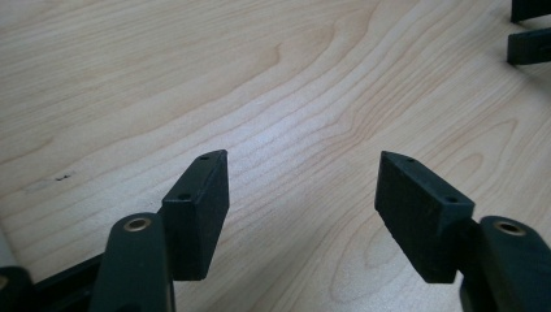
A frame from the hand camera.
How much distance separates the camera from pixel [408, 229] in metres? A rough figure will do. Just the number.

0.08

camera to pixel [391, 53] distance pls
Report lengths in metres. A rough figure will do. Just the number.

0.20

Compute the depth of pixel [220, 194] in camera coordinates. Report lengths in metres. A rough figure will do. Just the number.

0.09

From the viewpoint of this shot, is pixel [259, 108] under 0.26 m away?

yes

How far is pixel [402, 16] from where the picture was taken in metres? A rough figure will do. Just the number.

0.23

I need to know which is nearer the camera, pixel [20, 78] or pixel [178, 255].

pixel [178, 255]

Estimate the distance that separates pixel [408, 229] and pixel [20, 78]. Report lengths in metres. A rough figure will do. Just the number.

0.18

